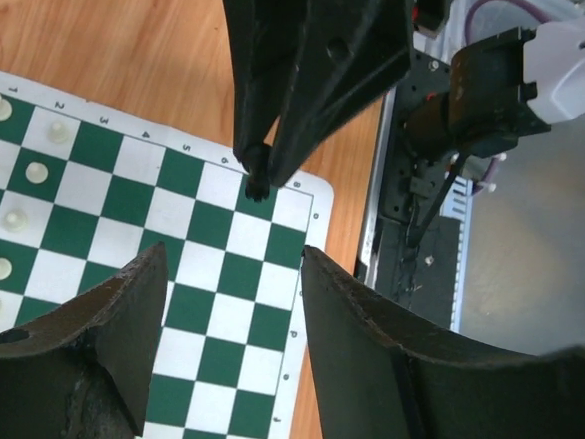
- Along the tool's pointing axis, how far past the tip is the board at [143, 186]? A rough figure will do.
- About 16 cm.
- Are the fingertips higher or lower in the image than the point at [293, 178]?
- Lower.
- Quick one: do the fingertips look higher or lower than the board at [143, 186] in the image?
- Lower.
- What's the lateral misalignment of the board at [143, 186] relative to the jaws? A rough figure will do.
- Left by 8 cm.
